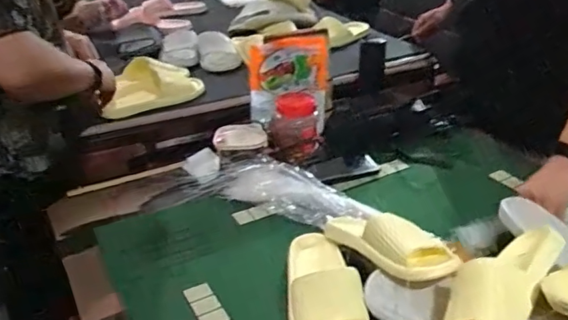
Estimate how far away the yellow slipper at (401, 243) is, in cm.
78.5
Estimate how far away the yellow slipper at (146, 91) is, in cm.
119.5
